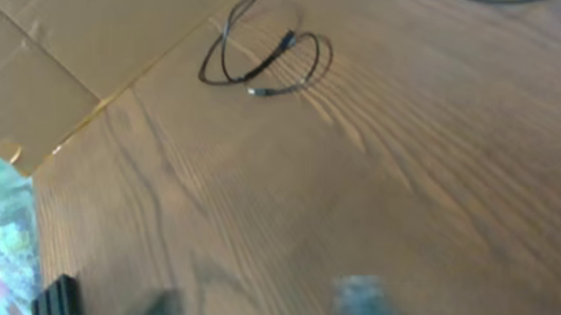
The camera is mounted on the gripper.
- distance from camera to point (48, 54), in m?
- Around 0.757m.
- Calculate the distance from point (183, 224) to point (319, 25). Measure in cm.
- My estimate is 34.4cm.
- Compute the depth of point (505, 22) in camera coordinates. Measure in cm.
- 49.1cm, roughly.
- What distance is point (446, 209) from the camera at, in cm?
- Close to 39.6cm.
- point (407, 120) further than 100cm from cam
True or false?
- False
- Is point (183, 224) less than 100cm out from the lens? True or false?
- True
